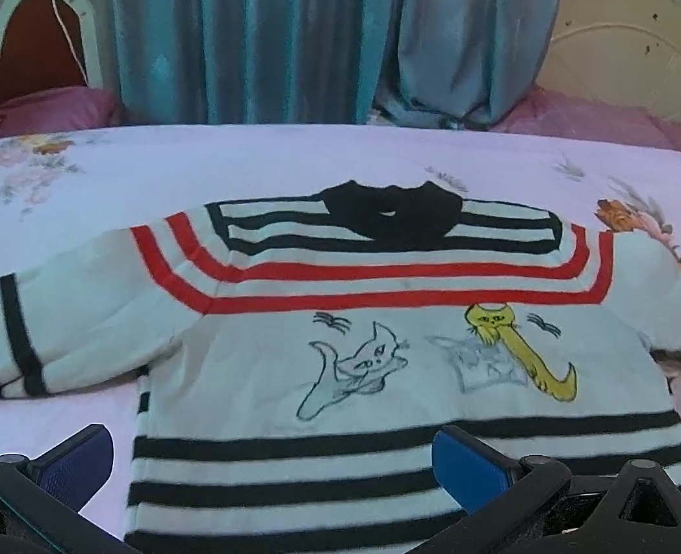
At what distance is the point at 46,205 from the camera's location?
1.529ft

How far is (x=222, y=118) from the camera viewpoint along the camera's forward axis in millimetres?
1609

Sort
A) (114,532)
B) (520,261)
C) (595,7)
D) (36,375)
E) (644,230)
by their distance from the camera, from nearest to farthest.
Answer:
(114,532) → (36,375) → (520,261) → (644,230) → (595,7)

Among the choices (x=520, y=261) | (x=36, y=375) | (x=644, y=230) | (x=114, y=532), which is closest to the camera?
(x=114, y=532)

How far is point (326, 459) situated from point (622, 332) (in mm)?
302

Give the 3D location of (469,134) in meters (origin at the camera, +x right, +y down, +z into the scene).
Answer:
(0.196, -0.212, 0.693)

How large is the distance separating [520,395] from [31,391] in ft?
1.18

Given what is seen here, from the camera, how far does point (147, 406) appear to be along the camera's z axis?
302mm

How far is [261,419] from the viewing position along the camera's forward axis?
30.7 centimetres

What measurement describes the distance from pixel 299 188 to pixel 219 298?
192 mm

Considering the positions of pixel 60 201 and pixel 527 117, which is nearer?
pixel 60 201

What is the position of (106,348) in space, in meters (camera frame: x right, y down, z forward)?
(-0.171, 0.052, 0.325)

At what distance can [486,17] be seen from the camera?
4.734ft

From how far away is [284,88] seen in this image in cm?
158.0

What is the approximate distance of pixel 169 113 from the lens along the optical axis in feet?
5.06

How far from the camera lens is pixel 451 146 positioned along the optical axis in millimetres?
658

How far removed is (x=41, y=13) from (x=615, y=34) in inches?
84.44

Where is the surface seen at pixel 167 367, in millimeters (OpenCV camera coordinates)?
(-122, 64, 327)

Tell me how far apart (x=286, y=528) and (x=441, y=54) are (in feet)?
5.16

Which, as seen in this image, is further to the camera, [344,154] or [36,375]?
[344,154]

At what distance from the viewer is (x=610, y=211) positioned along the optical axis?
23.02 inches

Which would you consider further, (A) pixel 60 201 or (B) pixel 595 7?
(B) pixel 595 7

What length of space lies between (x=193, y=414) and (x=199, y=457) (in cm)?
3.3
